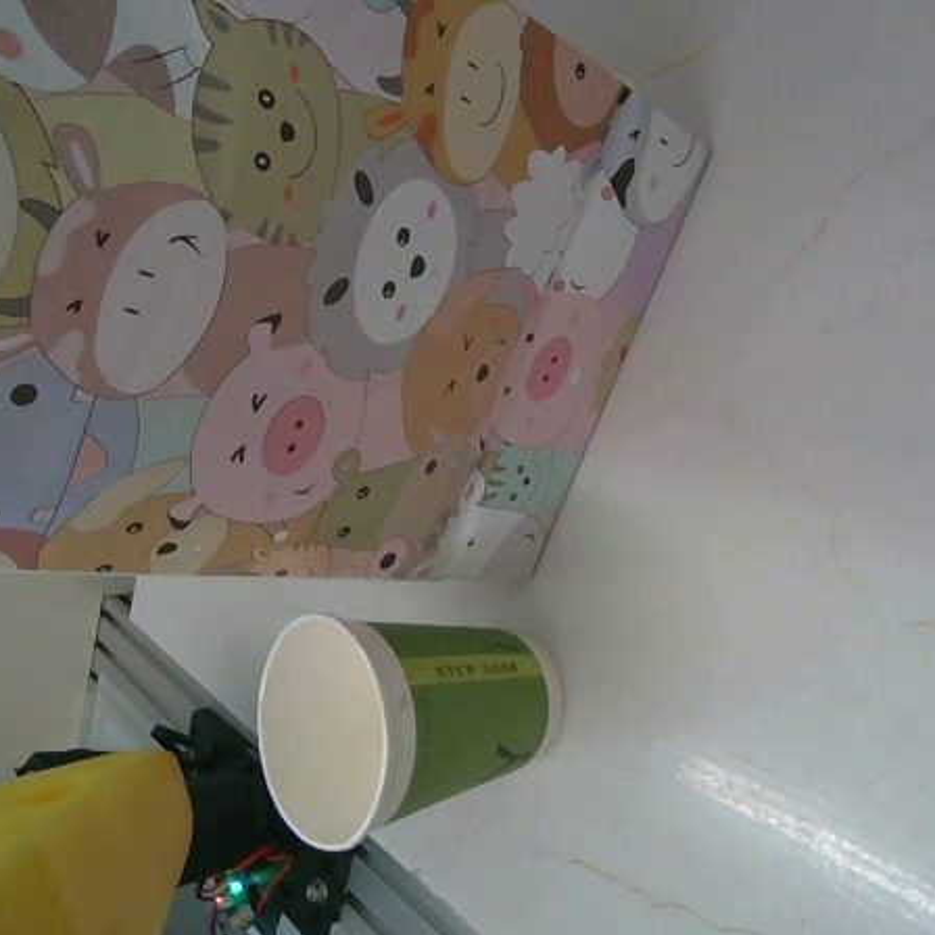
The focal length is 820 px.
[request] Where should a highlight box go to cover the cartoon-printed paper gift bag @ [284, 291], right or left?
[reply] left
[request] If the photo were flipped vertically, which side would the cartoon-printed paper gift bag @ [284, 291] be on, right or left?
[reply] left
